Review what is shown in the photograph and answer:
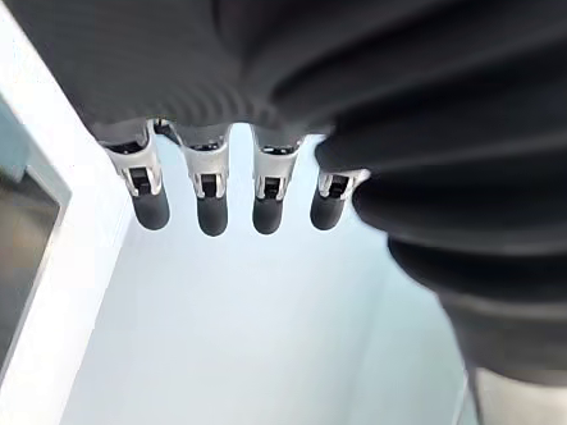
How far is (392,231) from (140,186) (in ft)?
0.283

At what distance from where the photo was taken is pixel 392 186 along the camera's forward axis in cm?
7.7

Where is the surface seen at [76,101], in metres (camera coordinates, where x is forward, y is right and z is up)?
(0.112, -0.059, 0.032)

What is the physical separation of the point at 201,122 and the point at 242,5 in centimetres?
4.2

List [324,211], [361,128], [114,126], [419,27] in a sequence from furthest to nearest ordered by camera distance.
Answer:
[324,211] → [114,126] → [361,128] → [419,27]

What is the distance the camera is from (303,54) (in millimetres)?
75

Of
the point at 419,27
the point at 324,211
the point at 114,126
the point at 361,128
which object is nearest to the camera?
the point at 419,27

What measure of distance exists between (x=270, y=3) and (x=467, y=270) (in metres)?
0.060

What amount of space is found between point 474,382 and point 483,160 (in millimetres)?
105

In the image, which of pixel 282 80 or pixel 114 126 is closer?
pixel 282 80

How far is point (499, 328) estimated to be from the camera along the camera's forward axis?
8.1cm

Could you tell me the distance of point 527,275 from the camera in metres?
0.067

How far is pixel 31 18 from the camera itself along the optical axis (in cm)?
8.3

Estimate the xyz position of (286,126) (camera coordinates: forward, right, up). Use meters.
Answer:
(0.096, 0.001, 0.021)

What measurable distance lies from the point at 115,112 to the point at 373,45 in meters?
0.079

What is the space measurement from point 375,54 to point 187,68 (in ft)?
0.144

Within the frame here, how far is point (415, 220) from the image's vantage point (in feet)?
0.240

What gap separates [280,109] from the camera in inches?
3.60

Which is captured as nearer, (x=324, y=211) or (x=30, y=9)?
(x=30, y=9)

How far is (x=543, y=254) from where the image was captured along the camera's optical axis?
0.064 metres

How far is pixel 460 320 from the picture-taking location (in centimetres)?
9.1

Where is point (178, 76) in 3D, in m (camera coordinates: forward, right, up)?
(0.094, -0.025, 0.032)

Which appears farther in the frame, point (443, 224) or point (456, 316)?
point (456, 316)
